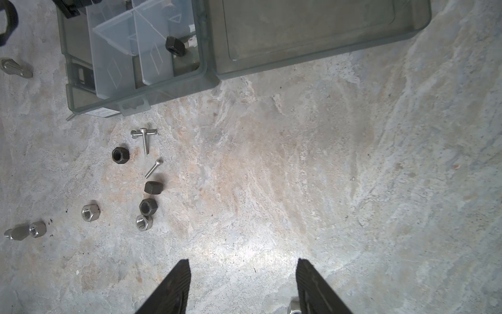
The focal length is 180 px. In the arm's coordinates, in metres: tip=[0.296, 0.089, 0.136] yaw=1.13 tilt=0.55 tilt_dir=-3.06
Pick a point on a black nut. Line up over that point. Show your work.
Black nut: pixel (149, 206)
Spot straight below the gripper: (270, 213)
Gap right in the picture ≈ -0.179 m
Gap up in the picture ≈ -0.001 m
Picture right, in the arm's axes = (cos(yaw), sin(yaw)) = (cos(1.13), sin(1.13)) = (0.427, 0.904)
Picture up, in the arm's axes = (-sin(yaw), cos(yaw)) = (-0.904, 0.427)
Move = gap right × picture right + gap up × picture up = -0.179 × (0.427, 0.904) + (-0.001) × (-0.904, 0.427) = (-0.076, -0.162) m
Goal = tip + move = (0.296, 0.089) + (-0.076, -0.162) = (0.220, -0.073) m
Length of the move = √((-0.076)² + (-0.162)²) = 0.179 m
Lined up already (within 0.02 m)? 0.179 ≥ 0.02, so no
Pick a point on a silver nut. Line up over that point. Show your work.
Silver nut: pixel (89, 209)
Spot straight below the gripper: (270, 213)
Gap right in the picture ≈ -0.285 m
Gap up in the picture ≈ -0.010 m (measured in the arm's xy plane; from this camera angle, the point appears above the landing spot)
Picture right, in the arm's axes = (cos(yaw), sin(yaw)) = (cos(1.13), sin(1.13)) = (0.427, 0.904)
Picture up, in the arm's axes = (-sin(yaw), cos(yaw)) = (-0.904, 0.427)
Move = gap right × picture right + gap up × picture up = -0.285 × (0.427, 0.904) + (-0.010) × (-0.904, 0.427) = (-0.113, -0.262) m
Goal = tip + move = (0.296, 0.089) + (-0.113, -0.262) = (0.183, -0.173) m
Length of the move = √((-0.113)² + (-0.262)²) = 0.285 m
Lined up already (within 0.02 m)? 0.285 ≥ 0.02, so no
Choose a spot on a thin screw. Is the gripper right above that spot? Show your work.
Thin screw: pixel (157, 161)
Spot straight below the gripper: (270, 213)
Gap right in the picture ≈ -0.157 m
Gap up in the picture ≈ 0.060 m
Picture right, in the arm's axes = (cos(yaw), sin(yaw)) = (cos(1.13), sin(1.13)) = (0.427, 0.904)
Picture up, in the arm's axes = (-sin(yaw), cos(yaw)) = (-0.904, 0.427)
Move = gap right × picture right + gap up × picture up = -0.157 × (0.427, 0.904) + 0.060 × (-0.904, 0.427) = (-0.121, -0.116) m
Goal = tip + move = (0.296, 0.089) + (-0.121, -0.116) = (0.175, -0.027) m
Length of the move = √((-0.121)² + (-0.116)²) = 0.168 m
Lined up (within 0.02 m)? 0.168 ≥ 0.02, so no
